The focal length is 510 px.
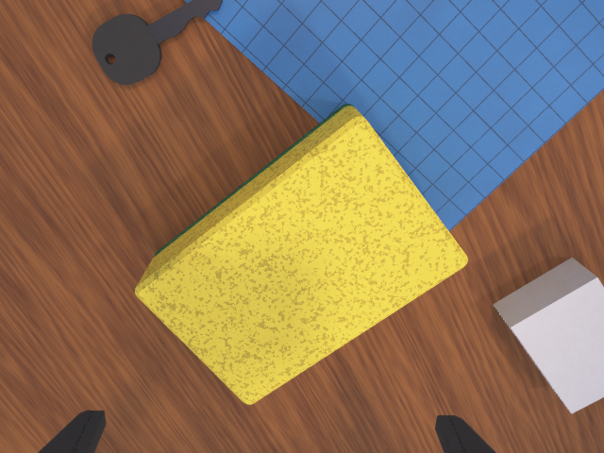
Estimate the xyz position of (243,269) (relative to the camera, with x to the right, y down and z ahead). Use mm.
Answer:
(-21, 16, 187)

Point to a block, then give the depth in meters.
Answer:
[575,335], 0.221 meters

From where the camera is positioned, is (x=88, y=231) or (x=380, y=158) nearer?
(x=380, y=158)

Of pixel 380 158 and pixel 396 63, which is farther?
pixel 396 63

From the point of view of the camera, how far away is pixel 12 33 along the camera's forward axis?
0.189m

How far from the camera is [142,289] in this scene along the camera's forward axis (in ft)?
0.617

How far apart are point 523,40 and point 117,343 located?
0.216m

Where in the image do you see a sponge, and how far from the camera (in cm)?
(300, 259), 18.6 cm

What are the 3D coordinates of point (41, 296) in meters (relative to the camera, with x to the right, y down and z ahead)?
(-0.120, 0.032, 0.229)

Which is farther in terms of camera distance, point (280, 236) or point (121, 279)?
point (121, 279)

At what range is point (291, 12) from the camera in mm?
189

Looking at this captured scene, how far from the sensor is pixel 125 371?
0.802 ft

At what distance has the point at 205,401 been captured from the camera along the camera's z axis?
0.827 ft

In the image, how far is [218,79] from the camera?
198 millimetres

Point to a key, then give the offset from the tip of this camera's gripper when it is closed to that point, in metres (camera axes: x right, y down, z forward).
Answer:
(142, 41), offset (-0.053, -0.111, 0.077)

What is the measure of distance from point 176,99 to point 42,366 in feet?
0.483

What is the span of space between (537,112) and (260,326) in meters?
0.137

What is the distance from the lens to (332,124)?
185mm

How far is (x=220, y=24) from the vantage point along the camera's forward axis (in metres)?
0.190

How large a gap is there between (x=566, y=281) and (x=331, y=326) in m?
0.103
